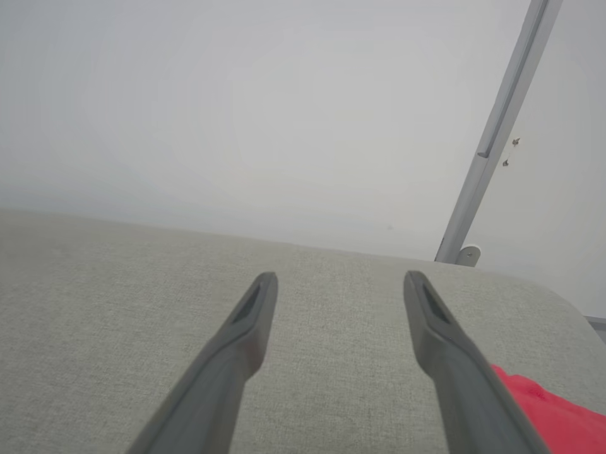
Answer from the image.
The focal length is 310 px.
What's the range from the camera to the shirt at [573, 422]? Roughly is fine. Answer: 19 centimeters
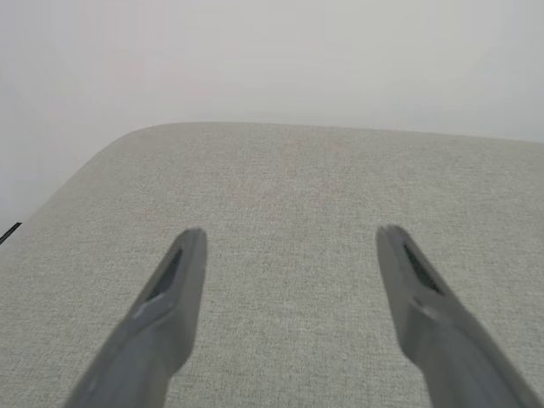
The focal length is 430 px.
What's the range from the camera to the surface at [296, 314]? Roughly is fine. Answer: 26 centimeters
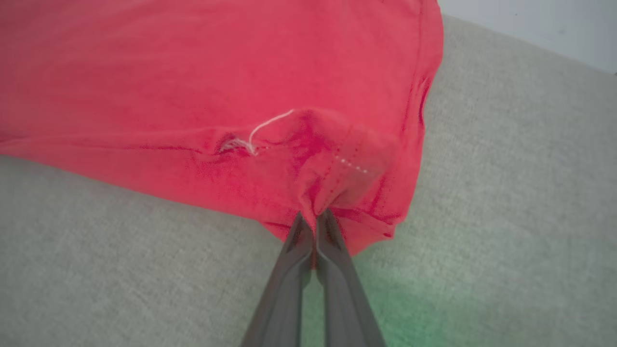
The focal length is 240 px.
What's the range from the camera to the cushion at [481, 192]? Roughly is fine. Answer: 13 centimeters
